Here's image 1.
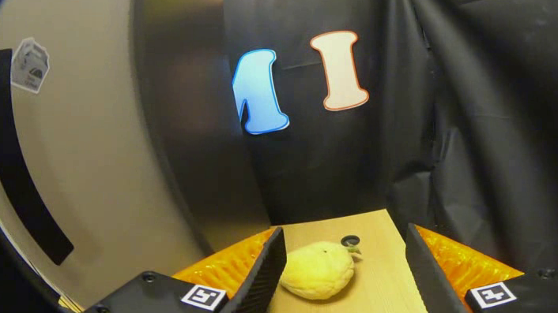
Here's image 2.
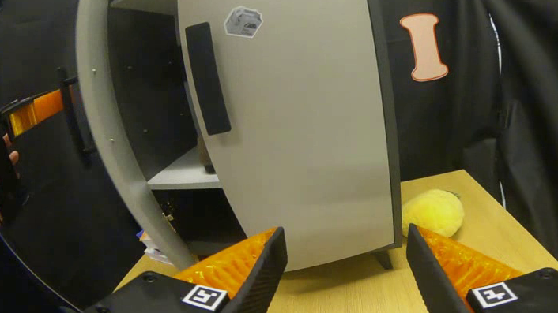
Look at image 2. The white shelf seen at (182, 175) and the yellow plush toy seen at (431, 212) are fifty-six centimetres apart.
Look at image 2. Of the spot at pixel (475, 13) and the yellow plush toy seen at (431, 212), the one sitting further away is the spot at pixel (475, 13).
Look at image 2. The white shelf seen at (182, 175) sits fifty-one centimetres from the camera.
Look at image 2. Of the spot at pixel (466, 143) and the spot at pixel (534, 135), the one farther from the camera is the spot at pixel (466, 143).
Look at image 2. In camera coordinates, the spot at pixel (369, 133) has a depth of thirty-three centimetres.
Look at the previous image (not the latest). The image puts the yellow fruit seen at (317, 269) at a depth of forty-eight centimetres.
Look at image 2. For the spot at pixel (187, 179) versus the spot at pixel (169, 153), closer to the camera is the spot at pixel (187, 179).
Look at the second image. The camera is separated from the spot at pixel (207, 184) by forty-six centimetres.
